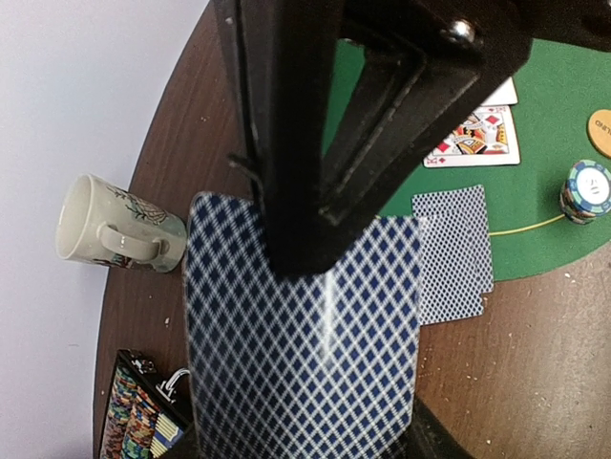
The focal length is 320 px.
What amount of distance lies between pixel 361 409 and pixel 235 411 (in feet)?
0.095

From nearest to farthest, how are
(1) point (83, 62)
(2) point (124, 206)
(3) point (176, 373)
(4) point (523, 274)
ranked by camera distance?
(4) point (523, 274), (2) point (124, 206), (3) point (176, 373), (1) point (83, 62)

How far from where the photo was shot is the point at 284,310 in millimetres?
67

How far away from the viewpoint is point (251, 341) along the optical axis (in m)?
0.065

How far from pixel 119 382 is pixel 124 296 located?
0.134m

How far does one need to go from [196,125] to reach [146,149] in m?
0.119

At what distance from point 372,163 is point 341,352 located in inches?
1.65

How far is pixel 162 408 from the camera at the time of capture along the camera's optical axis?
0.287 metres

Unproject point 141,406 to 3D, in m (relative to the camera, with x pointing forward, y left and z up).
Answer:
(0.294, 0.196, -0.190)

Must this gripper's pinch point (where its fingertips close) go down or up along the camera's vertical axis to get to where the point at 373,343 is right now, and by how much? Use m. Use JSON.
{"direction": "up", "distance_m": 0.029}

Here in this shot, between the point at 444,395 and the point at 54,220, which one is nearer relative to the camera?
the point at 444,395

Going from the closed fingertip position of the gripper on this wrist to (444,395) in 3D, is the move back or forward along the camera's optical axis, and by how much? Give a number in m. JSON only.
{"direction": "forward", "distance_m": 0.122}

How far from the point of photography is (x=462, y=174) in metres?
0.247

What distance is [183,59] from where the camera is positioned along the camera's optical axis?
496 mm

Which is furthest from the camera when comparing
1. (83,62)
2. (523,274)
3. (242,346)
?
(83,62)

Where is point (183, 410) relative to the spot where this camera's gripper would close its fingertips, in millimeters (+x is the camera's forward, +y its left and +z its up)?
(193, 139, -128)

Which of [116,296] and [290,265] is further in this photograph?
[116,296]

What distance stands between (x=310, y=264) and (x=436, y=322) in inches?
7.70

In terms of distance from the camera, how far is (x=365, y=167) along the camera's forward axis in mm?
68

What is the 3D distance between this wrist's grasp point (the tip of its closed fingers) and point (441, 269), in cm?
17.5

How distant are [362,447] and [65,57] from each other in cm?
56.5

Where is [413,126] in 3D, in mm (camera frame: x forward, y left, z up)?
(63, -21, 24)

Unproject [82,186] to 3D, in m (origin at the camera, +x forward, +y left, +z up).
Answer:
(0.283, 0.251, 0.056)

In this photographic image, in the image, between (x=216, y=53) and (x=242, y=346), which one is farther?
(x=216, y=53)

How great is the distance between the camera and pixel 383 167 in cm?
6.5

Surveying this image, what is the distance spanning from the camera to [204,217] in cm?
6.4

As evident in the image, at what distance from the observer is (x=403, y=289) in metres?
0.071
